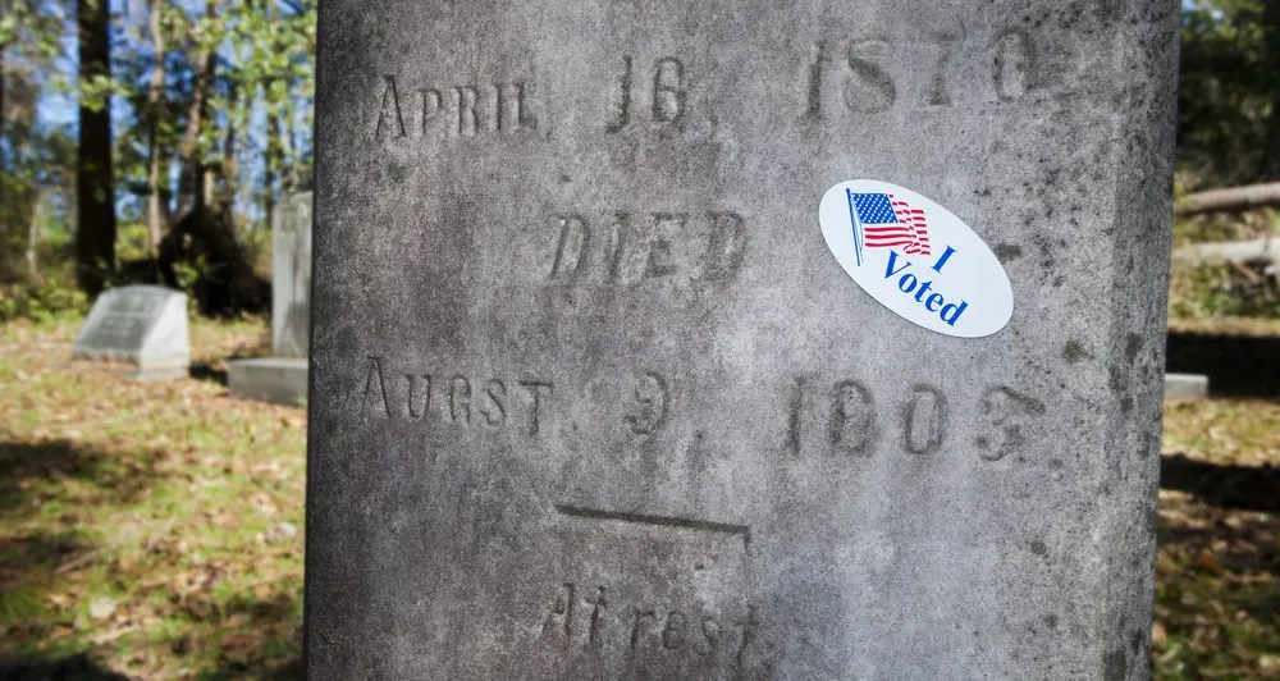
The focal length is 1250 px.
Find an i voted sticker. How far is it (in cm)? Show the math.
Location: (915, 259)
Endpoints: (823, 195), (1008, 323)
Apparent size = sqrt((1008 - 823)**2 + (323 - 195)**2) = 225 px
True size ~ 5.5 cm
Distance = focal length * true size / apparent size = 1250 * 5.5 / 225 = 30.6 cm
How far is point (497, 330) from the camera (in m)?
0.35
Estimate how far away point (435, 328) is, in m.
0.36
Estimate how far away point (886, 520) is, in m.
0.31
